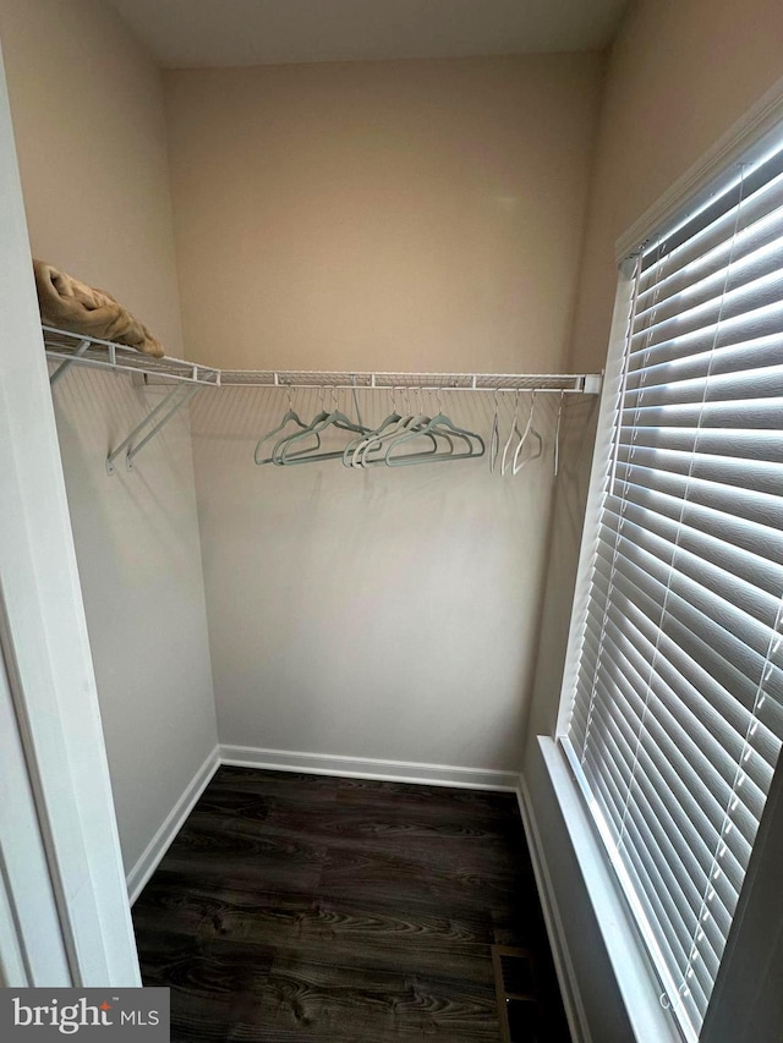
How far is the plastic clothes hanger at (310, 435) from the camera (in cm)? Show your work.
Edges: (264, 437), (376, 437)
Actual span ≈ 37.9 cm
Span in pixels = 376 − 264 = 112 px
Focal length ≈ 410 px
Depth = focal length × actual span / span in pixels = 410 × 37.9 / 112 = 138.7 cm
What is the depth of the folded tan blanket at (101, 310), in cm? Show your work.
Edges: (36, 288), (163, 354)
Actual span ≈ 26.3 cm
Span in pixels = √((163 − 36)² + (354 − 288)²) = 143 px
Depth = focal length × actual span / span in pixels = 410 × 26.3 / 143 = 75.4 cm
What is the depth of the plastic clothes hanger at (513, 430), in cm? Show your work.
Edges: (519, 395), (500, 474)
Actual span ≈ 30.3 cm
Span in pixels = √((519 − 500)² + (474 − 395)²) = 81 px
Depth = focal length × actual span / span in pixels = 410 × 30.3 / 81 = 153.4 cm
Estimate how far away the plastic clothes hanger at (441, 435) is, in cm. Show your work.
Edges: (385, 454), (486, 445)
Actual span ≈ 34.3 cm
Span in pixels = √((486 − 385)² + (454 − 445)²) = 101 px
Depth = focal length × actual span / span in pixels = 410 × 34.3 / 101 = 139.2 cm
